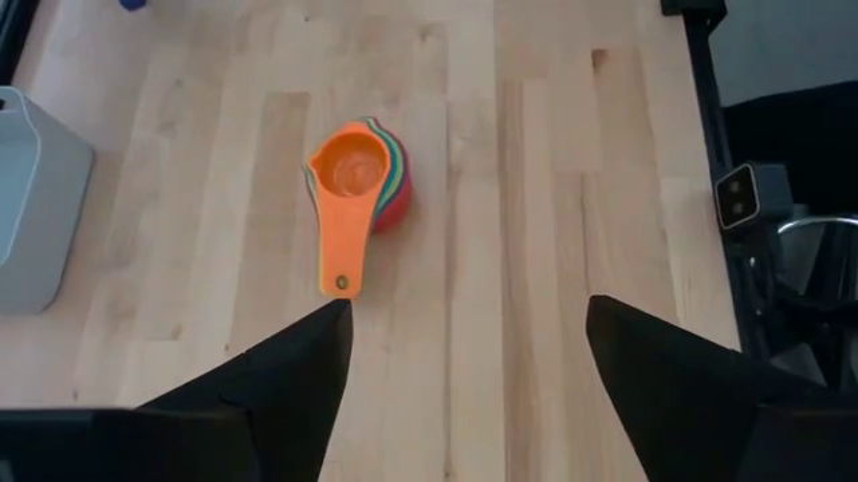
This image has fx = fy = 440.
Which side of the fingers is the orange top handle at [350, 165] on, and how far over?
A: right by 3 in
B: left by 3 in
B
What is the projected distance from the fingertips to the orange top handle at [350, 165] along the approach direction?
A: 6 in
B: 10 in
B
